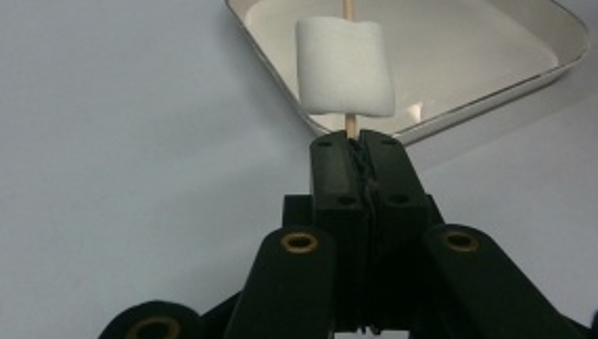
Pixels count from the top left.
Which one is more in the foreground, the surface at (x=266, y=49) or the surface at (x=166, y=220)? the surface at (x=166, y=220)
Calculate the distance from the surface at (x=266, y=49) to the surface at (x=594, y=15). approx. 188 millimetres
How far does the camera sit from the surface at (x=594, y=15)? approx. 250 millimetres
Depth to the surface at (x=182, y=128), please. approx. 213 millimetres
